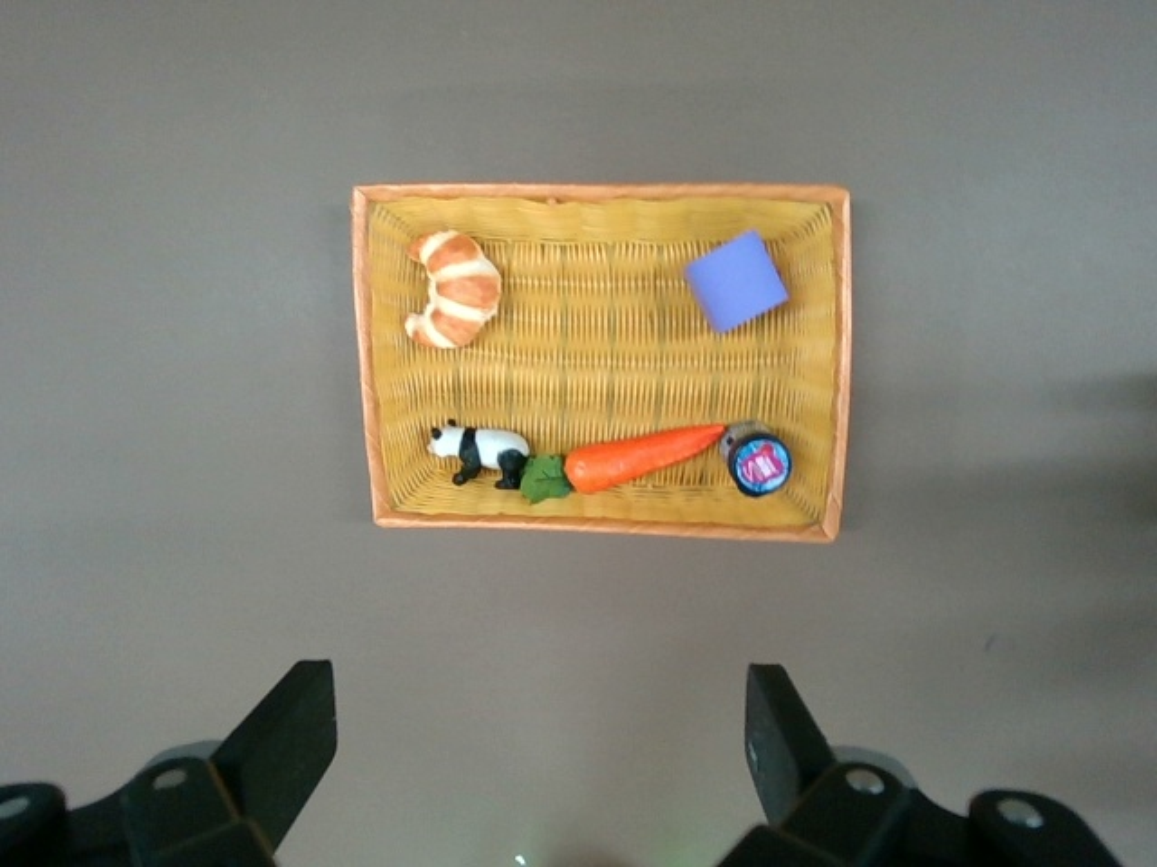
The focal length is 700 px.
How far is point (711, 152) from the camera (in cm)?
59.8
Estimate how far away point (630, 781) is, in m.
0.695
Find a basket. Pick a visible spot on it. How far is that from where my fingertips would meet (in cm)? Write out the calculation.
Where the fingertips would meet: at (540, 705), depth ≈ 16.4 cm
Basket: at (601, 347), depth ≈ 62.7 cm
Ahead = object depth − fingertip depth = 62.7 − 16.4 = 46.3 cm
Right of the fingertips ≈ 2.5 cm
Down from the fingertips ≈ -14.6 cm
Straight-line distance = √(ahead² + right² + down²) = √(46.3² + 2.5² + (-14.6)²) = 48.6 cm
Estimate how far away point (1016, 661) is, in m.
0.648
